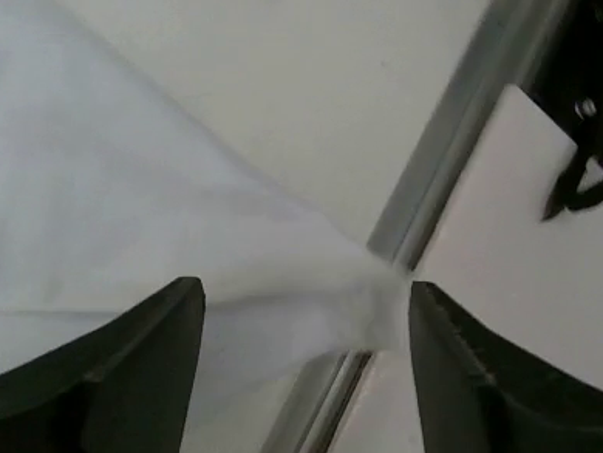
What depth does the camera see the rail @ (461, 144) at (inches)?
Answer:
13.9 inches
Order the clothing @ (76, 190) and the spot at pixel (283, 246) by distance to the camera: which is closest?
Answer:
the clothing @ (76, 190)
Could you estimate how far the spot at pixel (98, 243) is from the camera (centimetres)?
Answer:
26.8 centimetres
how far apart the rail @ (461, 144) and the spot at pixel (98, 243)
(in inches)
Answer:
8.2 inches
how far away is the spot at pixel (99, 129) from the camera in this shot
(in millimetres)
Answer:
268 millimetres
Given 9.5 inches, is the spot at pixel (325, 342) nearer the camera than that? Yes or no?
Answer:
no
